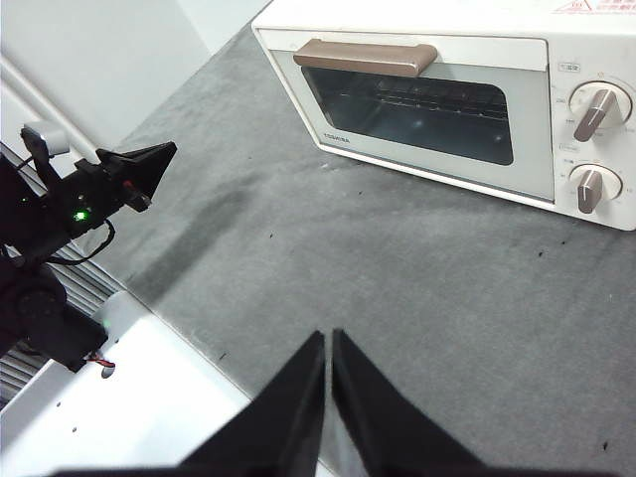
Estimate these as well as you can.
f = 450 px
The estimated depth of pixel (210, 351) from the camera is 0.49 m.
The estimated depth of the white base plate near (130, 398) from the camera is 0.49 m.
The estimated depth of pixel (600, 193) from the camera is 0.34 m.
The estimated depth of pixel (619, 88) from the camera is 0.27 m.
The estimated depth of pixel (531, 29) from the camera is 0.28 m.
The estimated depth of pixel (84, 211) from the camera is 0.47 m.
